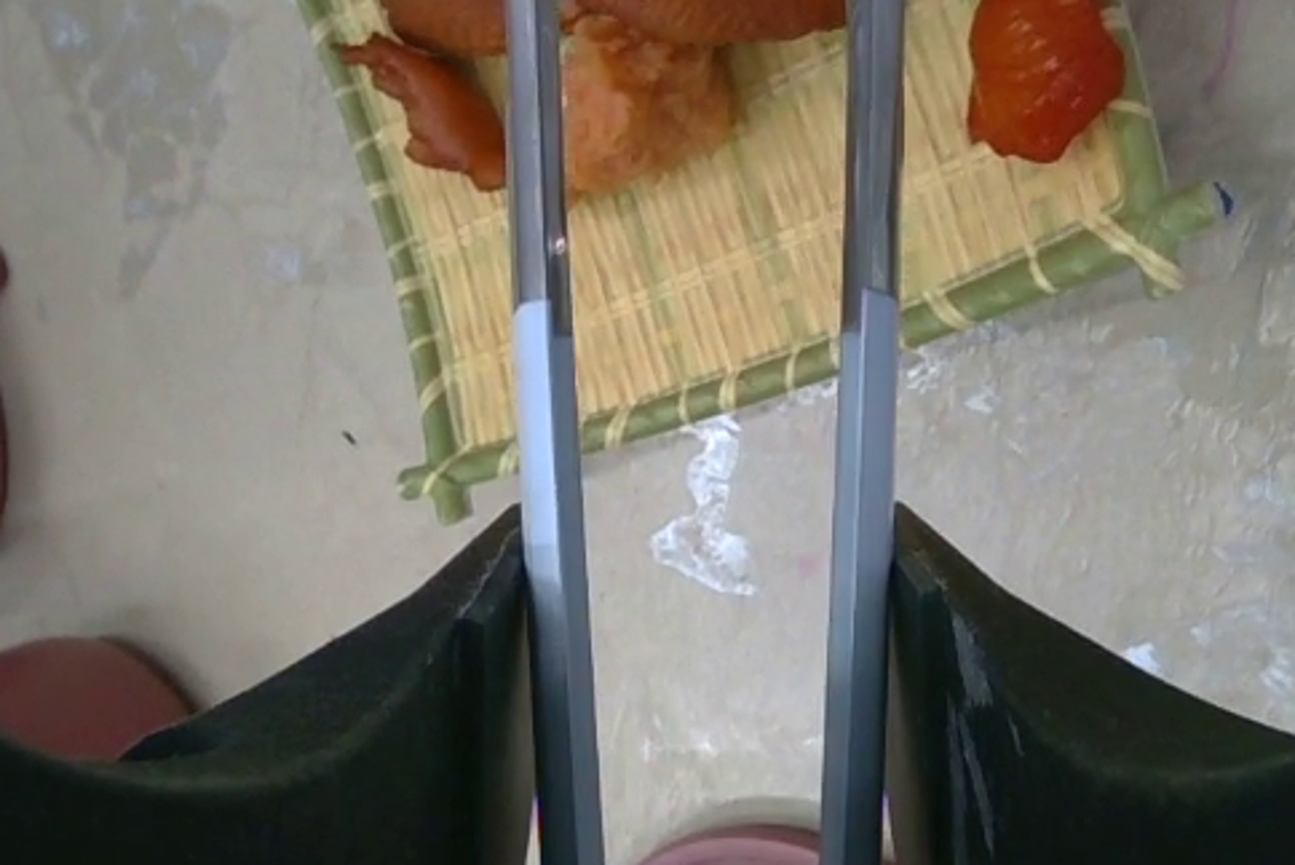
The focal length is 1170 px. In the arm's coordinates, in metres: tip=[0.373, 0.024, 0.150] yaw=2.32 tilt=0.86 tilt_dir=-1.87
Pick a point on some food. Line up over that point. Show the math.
Food: pixel (1047, 54)
Spot straight below the gripper: (1015, 405)
Error right in the picture ≈ 0.016 m
Error up in the picture ≈ 0.072 m
Picture right, in the arm's axes = (cos(yaw), sin(yaw)) = (cos(2.32), sin(2.32)) = (-0.681, 0.732)
Picture up, in the arm's axes = (-sin(yaw), cos(yaw)) = (-0.732, -0.681)
Move = error right · picture right + error up · picture up = 0.016 · (-0.681, 0.732) + 0.072 · (-0.732, -0.681) = (-0.064, -0.037) m
Goal = tip + move = (0.373, 0.024) + (-0.064, -0.037) = (0.309, -0.013) m
Distance to move = √((-0.064)² + (-0.037)²) = 0.074 m
Lined up to begin with (within 0.02 m)? 0.074 ≥ 0.02, so no
